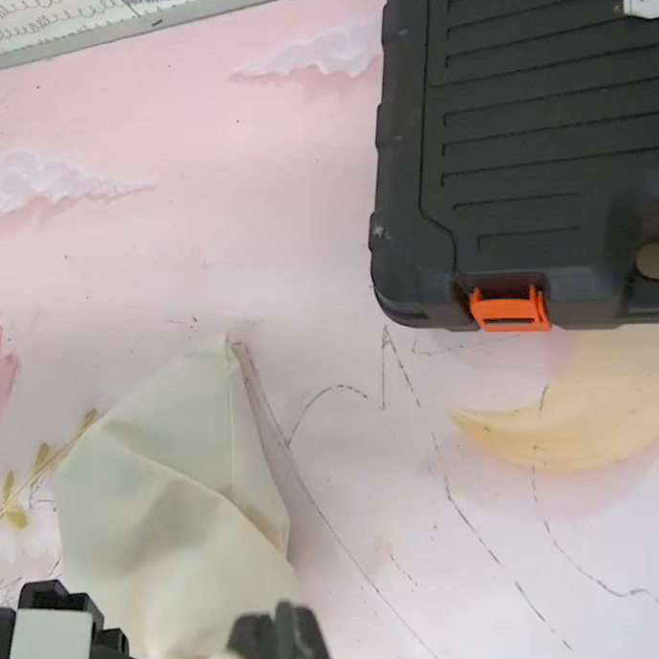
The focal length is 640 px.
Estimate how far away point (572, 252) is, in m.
0.30
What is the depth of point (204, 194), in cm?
53.7
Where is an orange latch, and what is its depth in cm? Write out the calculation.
Pixel: (508, 315)
Edges: (471, 313), (545, 309)
Size in pixels = sqrt((545 - 471)^2 + (313 - 309)^2) = 74 px
True size ≈ 3.6 cm
Distance from the camera = focal length * true size / size in pixels = 640 * 3.6 / 74 = 31.1 cm
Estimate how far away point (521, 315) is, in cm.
33.2
